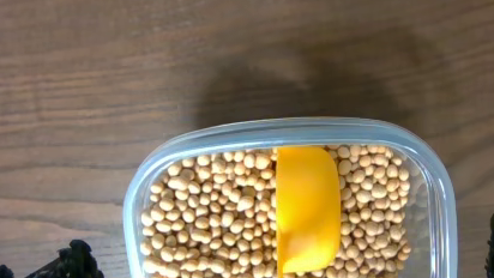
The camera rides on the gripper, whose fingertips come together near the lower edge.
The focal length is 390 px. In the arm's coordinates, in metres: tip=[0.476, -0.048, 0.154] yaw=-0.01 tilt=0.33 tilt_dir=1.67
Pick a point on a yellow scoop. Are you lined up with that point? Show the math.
Yellow scoop: pixel (308, 175)
Going straight down, the gripper lands at: (287, 175)
Error right in the picture ≈ 0.011 m
Error up in the picture ≈ 0.000 m
Picture right, in the arm's axes = (cos(yaw), sin(yaw)) = (cos(-0.01), sin(-0.01)) = (1.000, -0.010)
Picture up, in the arm's axes = (-sin(yaw), cos(yaw)) = (0.010, 1.000)
Move = error right × picture right + error up × picture up = 0.011 × (1.000, -0.010) + 0.000 × (0.010, 1.000) = (0.011, 0.000) m
Goal = tip + move = (0.476, -0.048) + (0.011, 0.000) = (0.487, -0.048) m
Length of the move = √(0.011² + 0.000²) = 0.011 m
Lined up (within 0.02 m)? 0.011 < 0.02, so yes
